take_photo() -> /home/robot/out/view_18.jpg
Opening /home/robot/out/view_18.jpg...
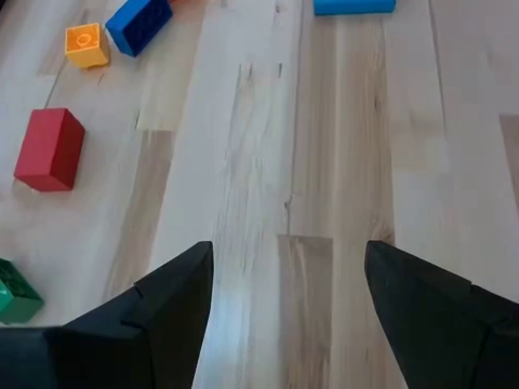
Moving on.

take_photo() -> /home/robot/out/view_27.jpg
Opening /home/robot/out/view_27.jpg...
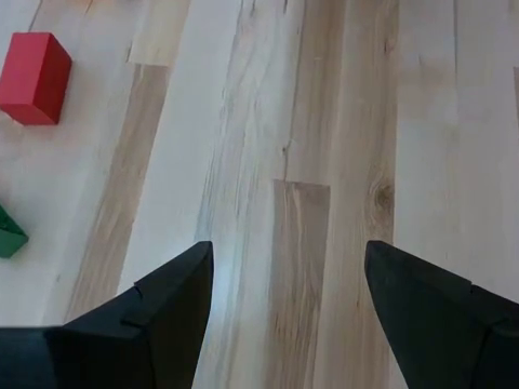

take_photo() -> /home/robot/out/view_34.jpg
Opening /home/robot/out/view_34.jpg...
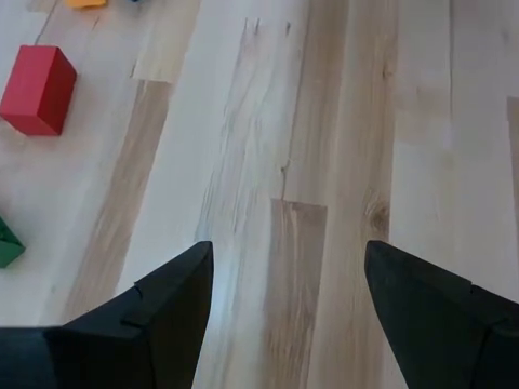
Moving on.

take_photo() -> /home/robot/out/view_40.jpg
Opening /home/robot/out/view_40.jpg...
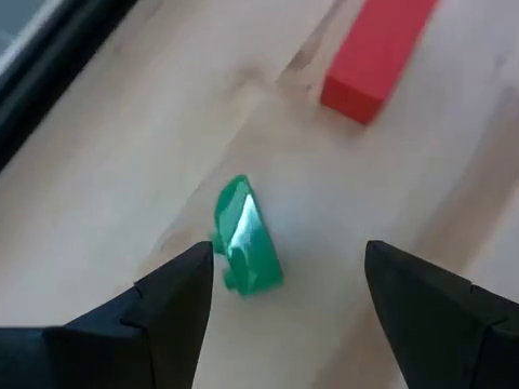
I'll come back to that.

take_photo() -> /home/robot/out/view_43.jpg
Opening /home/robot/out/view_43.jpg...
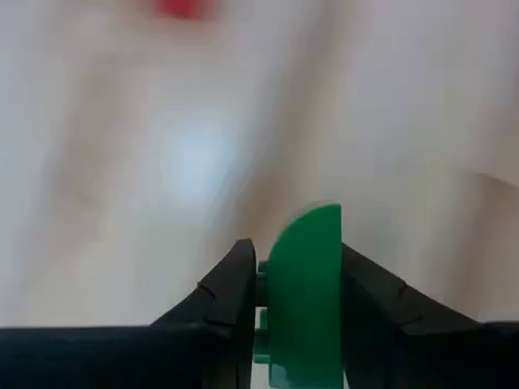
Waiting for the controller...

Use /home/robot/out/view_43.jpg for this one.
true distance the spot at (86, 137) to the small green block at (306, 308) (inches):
6
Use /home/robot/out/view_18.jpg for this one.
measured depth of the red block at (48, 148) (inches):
10
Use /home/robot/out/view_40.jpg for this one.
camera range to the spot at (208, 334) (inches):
7
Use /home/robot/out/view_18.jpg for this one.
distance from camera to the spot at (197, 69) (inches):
13
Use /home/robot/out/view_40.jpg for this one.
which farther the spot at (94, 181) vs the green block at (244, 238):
spot at (94, 181)
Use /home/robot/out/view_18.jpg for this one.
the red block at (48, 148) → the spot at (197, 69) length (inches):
6
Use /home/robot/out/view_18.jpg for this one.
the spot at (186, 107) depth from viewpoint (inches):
12
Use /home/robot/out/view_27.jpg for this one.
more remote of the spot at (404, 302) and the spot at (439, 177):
spot at (439, 177)
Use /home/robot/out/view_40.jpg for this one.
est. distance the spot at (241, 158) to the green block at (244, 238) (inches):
2
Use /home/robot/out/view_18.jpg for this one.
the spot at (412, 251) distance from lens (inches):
10
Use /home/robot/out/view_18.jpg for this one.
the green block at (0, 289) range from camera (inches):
9
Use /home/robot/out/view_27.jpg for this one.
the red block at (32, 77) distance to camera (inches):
10
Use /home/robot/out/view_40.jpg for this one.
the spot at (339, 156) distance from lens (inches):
7
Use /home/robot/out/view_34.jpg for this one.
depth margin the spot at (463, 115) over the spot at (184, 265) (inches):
7
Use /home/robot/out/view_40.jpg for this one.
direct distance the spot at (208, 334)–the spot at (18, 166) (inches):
5
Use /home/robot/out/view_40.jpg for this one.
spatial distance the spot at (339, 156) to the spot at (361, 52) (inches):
2
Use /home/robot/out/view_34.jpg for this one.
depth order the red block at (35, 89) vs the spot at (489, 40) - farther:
spot at (489, 40)
